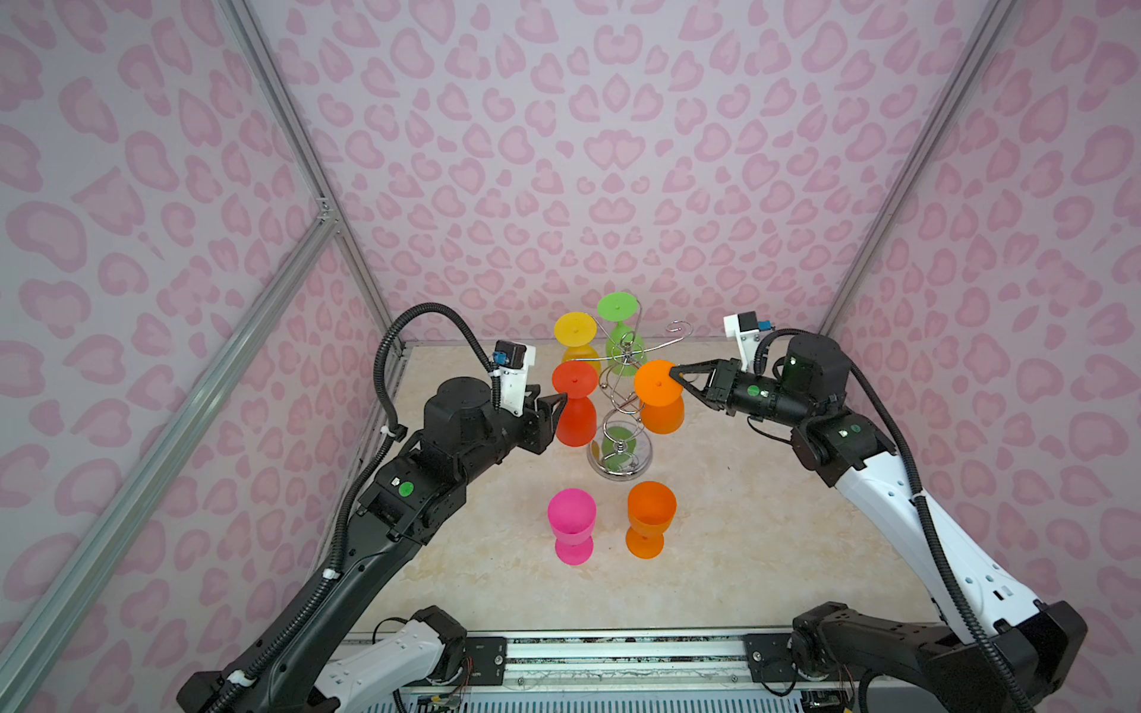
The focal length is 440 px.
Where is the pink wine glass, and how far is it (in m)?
(571, 512), 0.827 m
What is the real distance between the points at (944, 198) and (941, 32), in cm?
27.1
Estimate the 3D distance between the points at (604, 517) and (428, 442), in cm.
52.8
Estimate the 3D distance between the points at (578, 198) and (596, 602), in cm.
81.1
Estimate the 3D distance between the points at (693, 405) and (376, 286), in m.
0.841
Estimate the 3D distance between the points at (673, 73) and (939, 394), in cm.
79.4
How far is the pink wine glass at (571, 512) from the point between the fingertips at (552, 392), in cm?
28.2
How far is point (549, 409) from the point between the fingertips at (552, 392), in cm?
8.3
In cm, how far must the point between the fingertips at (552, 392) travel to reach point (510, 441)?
13.1
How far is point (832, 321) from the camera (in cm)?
119.3
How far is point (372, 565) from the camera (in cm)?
41.9
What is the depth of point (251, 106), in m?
0.745
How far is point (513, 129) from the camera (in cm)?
85.6
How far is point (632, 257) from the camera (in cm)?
107.1
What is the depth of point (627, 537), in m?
0.883
